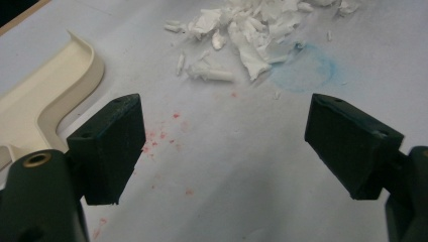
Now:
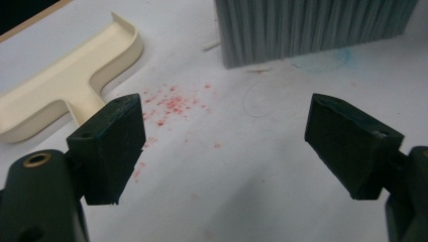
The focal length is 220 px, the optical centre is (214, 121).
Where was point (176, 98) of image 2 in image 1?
hidden
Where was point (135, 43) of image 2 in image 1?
[94, 65]
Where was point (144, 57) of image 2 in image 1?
[106, 82]
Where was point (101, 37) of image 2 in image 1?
[58, 60]
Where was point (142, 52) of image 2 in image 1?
[104, 76]
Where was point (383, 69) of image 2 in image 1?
[373, 83]
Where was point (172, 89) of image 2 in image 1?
hidden
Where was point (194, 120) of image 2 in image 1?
[162, 159]
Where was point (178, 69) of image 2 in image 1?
[143, 94]
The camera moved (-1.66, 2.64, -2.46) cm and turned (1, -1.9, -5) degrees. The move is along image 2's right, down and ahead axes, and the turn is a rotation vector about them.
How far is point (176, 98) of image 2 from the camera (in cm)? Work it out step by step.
Match in image 1: hidden, so can't triangulate
Depth: about 19.0 cm
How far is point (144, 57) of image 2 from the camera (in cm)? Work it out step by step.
Match in image 1: (106, 82)
Lens distortion: small
Without the rotation = (106, 82) rotated by (-1, 1.9, 5) degrees = (119, 78)
Disparity in x = 119 - 144 = -25 px
Pixels from centre = 119 - 214 = -95 px
Depth = (focal length * move right - pixels from centre * move ahead) / disparity = (220 * (-1.66) - (-95) * (-2.46)) / (-25) = (-365.2 - 233.7) / (-25) = -598.9 / (-25) = 24.0 cm
